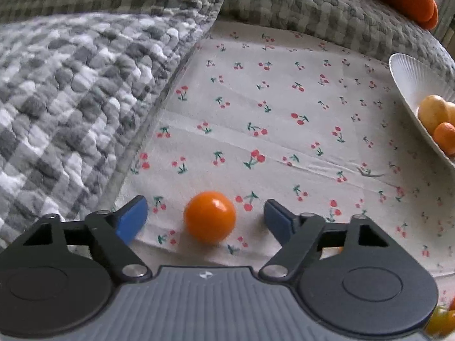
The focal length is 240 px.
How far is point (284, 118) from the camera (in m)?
0.210
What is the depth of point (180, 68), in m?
0.238
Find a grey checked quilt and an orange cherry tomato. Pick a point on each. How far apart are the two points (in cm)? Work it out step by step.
Grey checked quilt: at (62, 94), depth: about 14.2 cm
Orange cherry tomato: at (209, 217), depth: about 12.9 cm
Difference across the image: about 12.7 cm
Depth difference = 14.2 - 12.9 = 1.3 cm
Total distance = sqrt(difference across the image^2 + depth difference^2) = sqrt(12.7^2 + 1.3^2) = 12.8 cm
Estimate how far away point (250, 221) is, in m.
0.156
